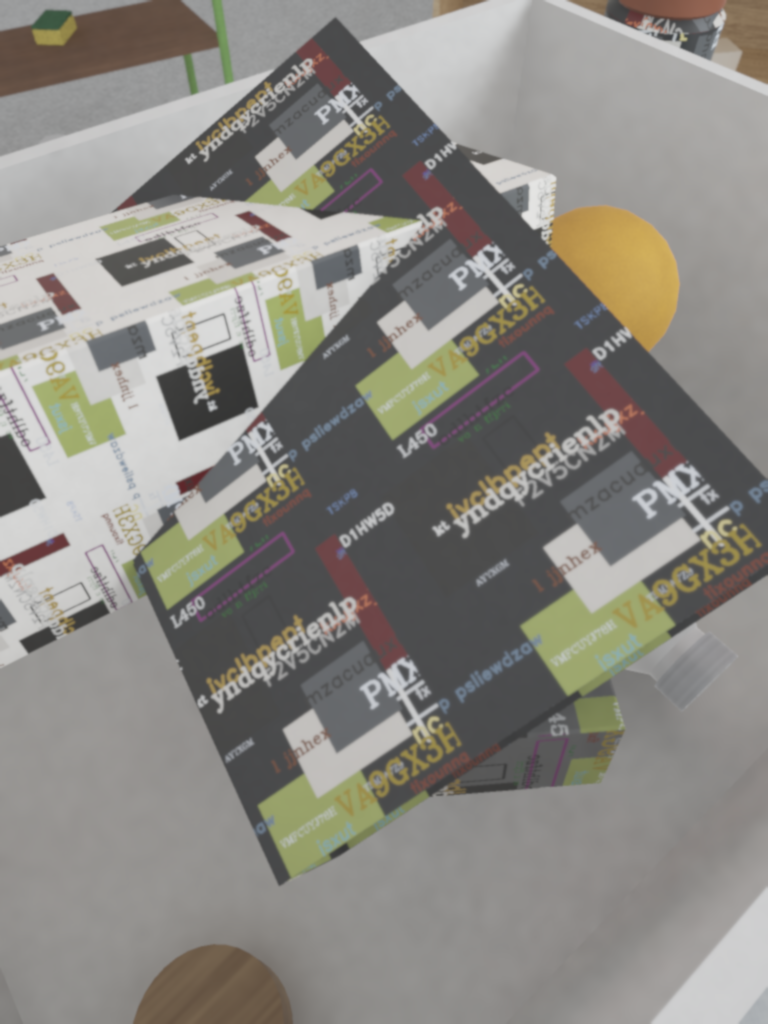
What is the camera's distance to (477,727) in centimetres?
14.4

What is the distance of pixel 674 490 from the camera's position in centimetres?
14.2

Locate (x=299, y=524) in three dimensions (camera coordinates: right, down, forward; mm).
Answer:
(-20, 3, 169)

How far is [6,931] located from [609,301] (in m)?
0.298

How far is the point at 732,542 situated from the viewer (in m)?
0.136

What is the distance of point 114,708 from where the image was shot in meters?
0.302

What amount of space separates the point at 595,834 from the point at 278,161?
0.257 metres

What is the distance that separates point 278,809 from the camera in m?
0.154

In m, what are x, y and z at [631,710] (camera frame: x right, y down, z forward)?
(0.104, 0.084, 0.303)

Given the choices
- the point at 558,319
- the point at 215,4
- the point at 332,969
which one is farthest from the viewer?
the point at 215,4

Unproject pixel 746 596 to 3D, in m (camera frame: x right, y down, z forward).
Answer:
(0.169, 0.039, 0.336)

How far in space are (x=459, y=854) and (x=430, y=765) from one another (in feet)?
0.483

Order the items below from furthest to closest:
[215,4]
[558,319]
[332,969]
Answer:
[215,4], [332,969], [558,319]

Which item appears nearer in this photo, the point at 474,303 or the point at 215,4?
the point at 474,303

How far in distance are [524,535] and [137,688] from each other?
219mm

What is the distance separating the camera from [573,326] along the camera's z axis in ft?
0.517

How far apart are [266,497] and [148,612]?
0.594ft

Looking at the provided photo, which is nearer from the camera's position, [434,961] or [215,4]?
[434,961]

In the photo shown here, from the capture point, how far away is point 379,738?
0.494ft

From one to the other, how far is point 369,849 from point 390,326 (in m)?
0.197

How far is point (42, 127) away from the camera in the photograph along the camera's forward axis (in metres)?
1.896

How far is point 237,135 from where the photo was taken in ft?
0.677

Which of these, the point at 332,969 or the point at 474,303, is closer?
the point at 474,303
